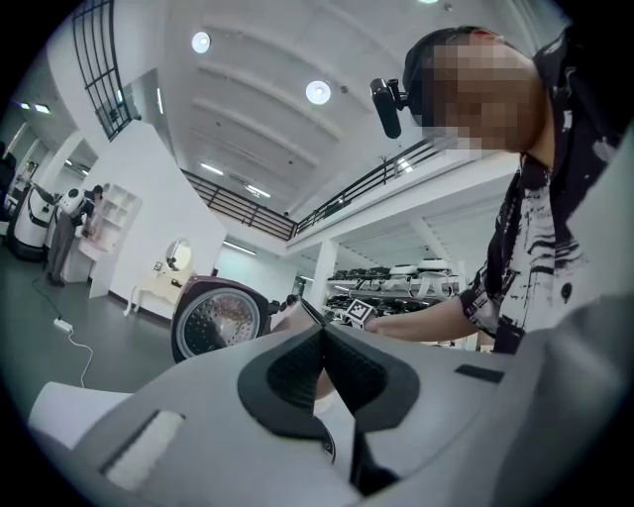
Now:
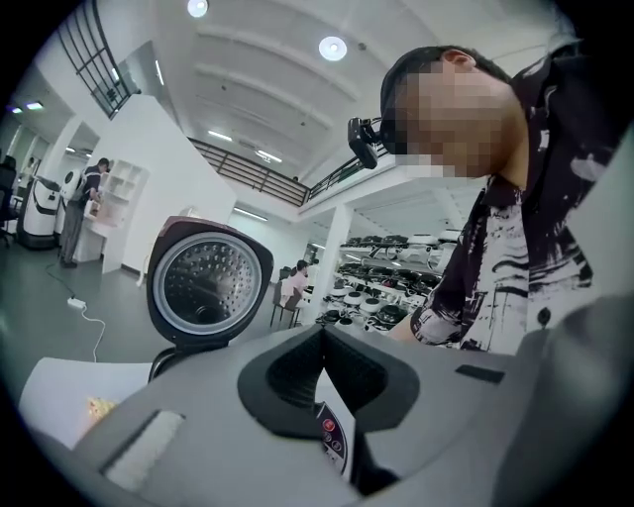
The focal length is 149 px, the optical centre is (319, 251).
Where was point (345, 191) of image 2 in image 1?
[330, 227]
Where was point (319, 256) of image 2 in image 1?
[308, 289]
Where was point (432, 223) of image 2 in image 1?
[412, 252]
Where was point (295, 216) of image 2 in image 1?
[283, 250]
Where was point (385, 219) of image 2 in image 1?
[369, 251]
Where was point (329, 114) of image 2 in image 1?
[315, 153]
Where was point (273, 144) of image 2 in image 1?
[263, 180]
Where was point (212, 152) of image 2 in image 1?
[204, 186]
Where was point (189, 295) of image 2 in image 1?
[202, 335]
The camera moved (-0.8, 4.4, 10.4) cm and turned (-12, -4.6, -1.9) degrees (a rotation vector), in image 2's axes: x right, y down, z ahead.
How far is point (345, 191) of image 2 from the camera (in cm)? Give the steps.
Match in image 1: (330, 227)
Lens distortion: small
Corrected for the turn = (330, 227) rotated by (12, 4.6, 1.9) degrees = (345, 194)
Disparity in y = 194 - 191 = 3 px, too small to triangulate
Depth by eye ≈ 257.4 cm
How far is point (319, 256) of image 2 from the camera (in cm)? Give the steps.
Match in image 1: (308, 289)
Lens distortion: small
Corrected for the turn = (308, 289) rotated by (12, 4.6, 1.9) degrees = (319, 257)
Disparity in y = 257 - 256 = 1 px, too small to triangulate
Depth by eye ≈ 654.6 cm
